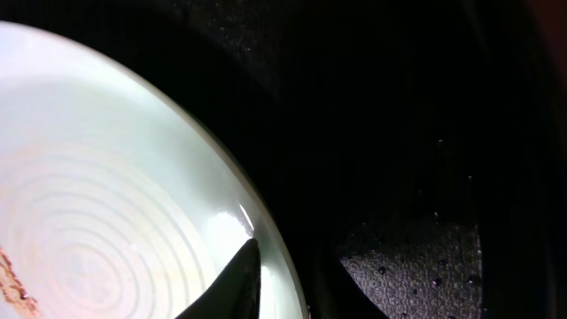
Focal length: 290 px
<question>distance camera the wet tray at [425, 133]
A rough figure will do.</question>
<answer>8 cm</answer>
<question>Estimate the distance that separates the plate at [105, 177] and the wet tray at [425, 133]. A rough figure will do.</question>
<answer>11 cm</answer>
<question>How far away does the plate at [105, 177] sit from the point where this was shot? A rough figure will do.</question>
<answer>11 cm</answer>
